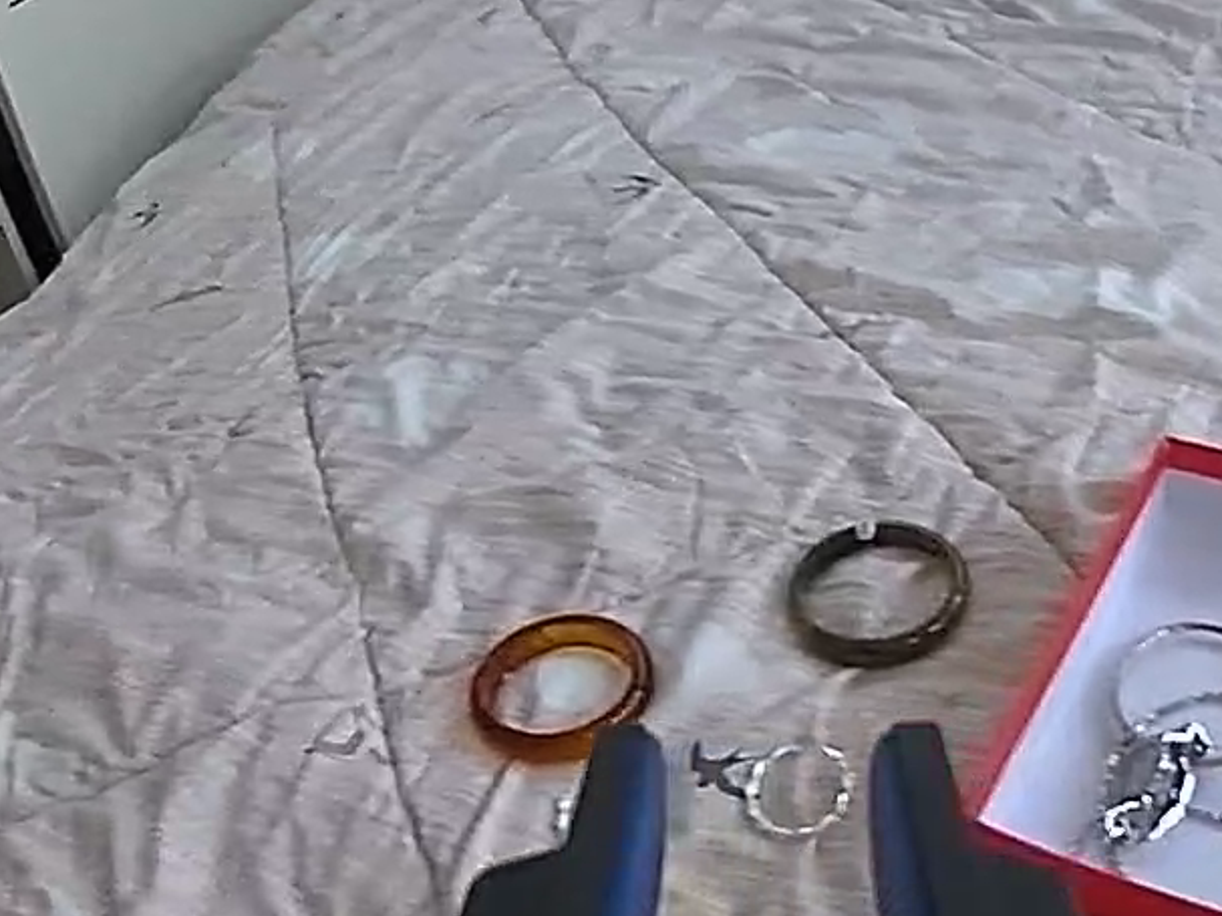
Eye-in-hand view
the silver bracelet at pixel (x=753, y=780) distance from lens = 44 cm
